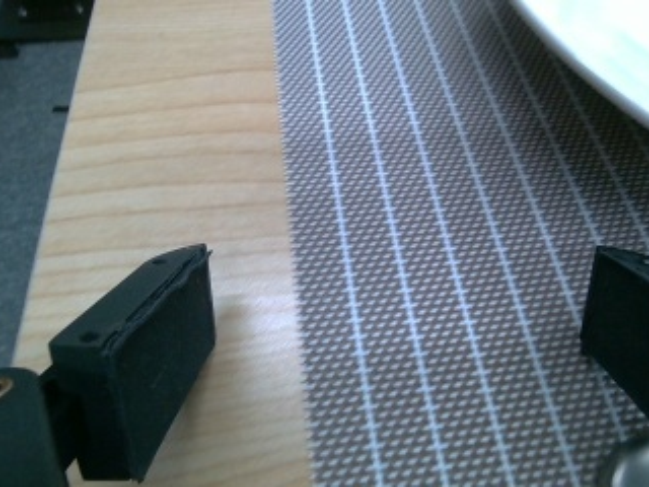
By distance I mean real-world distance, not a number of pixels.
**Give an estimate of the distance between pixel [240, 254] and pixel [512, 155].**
8.0 centimetres

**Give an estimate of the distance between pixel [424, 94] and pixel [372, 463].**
10.3 centimetres

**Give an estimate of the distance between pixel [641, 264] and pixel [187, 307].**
8.0 centimetres

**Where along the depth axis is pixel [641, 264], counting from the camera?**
7.3 centimetres

